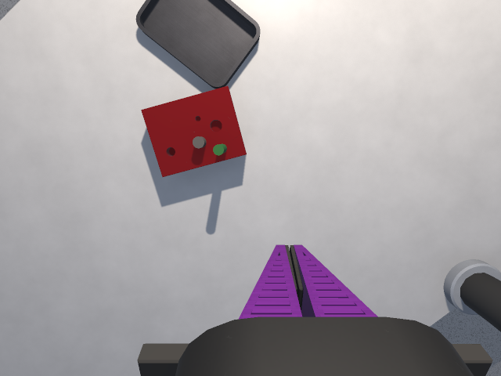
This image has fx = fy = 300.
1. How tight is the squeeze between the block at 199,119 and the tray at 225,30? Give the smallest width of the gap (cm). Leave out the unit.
0.7
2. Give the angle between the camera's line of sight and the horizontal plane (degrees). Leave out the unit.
81
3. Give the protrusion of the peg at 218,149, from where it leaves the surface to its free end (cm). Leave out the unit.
6.1
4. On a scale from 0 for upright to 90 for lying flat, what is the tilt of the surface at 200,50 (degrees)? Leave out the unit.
90
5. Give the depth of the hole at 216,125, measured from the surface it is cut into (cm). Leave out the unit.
0.9
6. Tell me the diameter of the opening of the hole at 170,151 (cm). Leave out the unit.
1.2
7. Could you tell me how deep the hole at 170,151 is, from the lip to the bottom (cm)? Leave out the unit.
1.5
